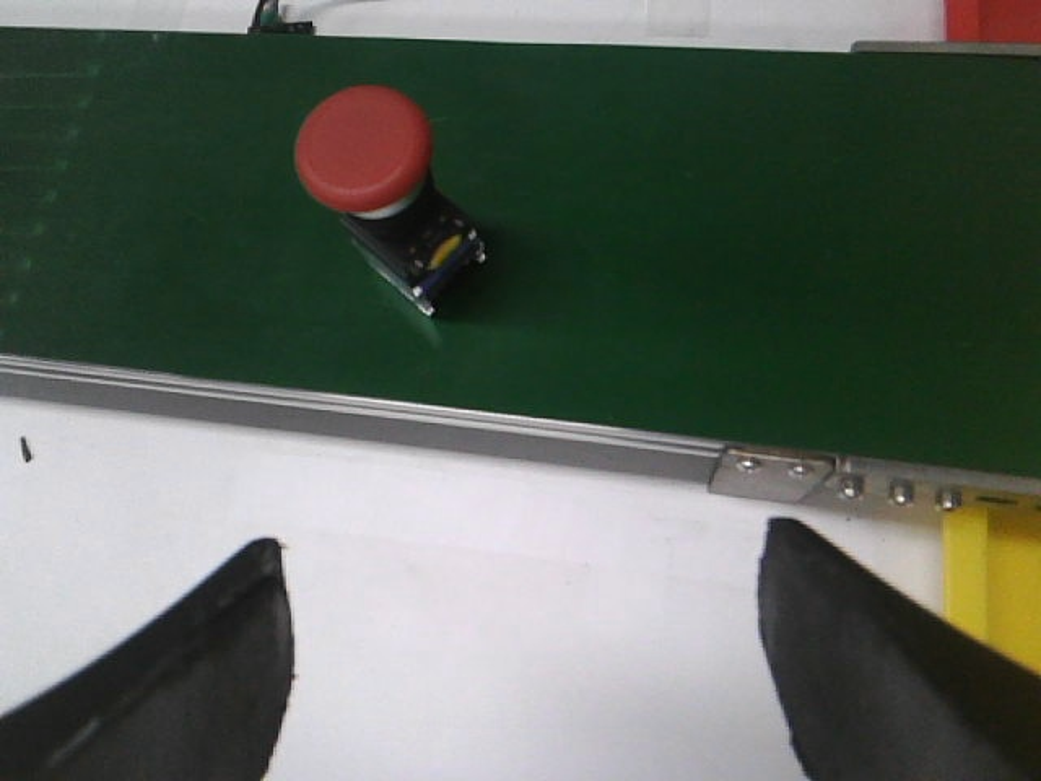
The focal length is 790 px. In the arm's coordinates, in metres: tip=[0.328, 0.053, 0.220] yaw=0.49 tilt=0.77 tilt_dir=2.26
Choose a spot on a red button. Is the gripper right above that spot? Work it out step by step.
Red button: at (363, 145)
Where the gripper would land: (633, 654)
Gap right in the image ≈ -0.050 m
Gap up in the image ≈ 0.123 m
Image right, in the arm's axes = (cos(yaw), sin(yaw)) = (cos(0.49), sin(0.49)) = (0.882, 0.471)
Image up, in the arm's axes = (-sin(yaw), cos(yaw)) = (-0.471, 0.882)
Move = gap right · image right + gap up · image up = -0.050 · (0.882, 0.471) + 0.123 · (-0.471, 0.882) = (-0.102, 0.085) m
New position = tip + move = (0.328, 0.053) + (-0.102, 0.085) = (0.226, 0.138) m
Length of the move = √((-0.102)² + 0.085²) = 0.133 m
Lined up (within 0.02 m)? 0.133 ≥ 0.02, so no
